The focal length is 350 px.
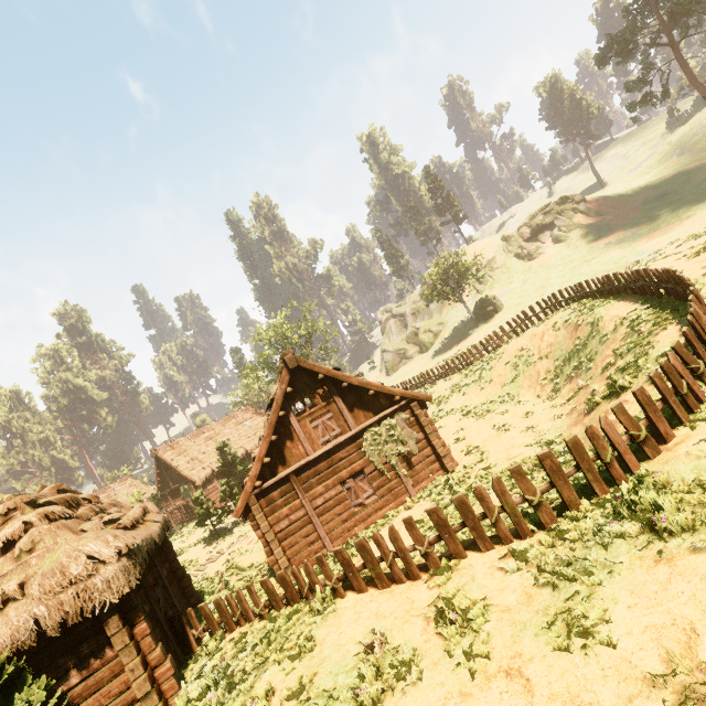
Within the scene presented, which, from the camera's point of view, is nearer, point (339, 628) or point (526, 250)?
point (339, 628)

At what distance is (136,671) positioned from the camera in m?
7.98

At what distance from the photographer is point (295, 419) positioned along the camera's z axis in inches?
584

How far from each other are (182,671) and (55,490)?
6.85 meters

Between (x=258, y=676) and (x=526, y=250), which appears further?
(x=526, y=250)

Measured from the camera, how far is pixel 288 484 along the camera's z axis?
1416 cm

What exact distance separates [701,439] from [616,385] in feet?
15.1

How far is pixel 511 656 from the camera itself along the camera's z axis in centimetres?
480

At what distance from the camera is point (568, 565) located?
18.7ft

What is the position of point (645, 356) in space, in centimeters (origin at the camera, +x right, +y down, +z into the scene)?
(926, 12, 1116)

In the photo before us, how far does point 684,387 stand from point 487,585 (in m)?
5.84

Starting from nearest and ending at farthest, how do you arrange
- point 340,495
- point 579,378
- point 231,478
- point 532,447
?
1. point 532,447
2. point 340,495
3. point 579,378
4. point 231,478

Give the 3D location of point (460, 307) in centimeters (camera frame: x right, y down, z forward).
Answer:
(1752, -746, 5750)

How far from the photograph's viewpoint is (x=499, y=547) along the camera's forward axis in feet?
23.4

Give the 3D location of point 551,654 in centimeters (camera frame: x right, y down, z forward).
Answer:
(255, 389, 455)

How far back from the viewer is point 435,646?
5.61 meters

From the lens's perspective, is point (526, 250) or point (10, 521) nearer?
point (10, 521)

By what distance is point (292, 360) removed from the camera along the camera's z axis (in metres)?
14.5

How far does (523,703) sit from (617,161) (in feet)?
333

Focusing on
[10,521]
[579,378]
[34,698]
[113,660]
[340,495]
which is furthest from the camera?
[579,378]

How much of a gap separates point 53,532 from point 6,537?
1197mm

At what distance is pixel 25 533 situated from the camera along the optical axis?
884 cm

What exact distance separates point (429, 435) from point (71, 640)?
12.5 meters
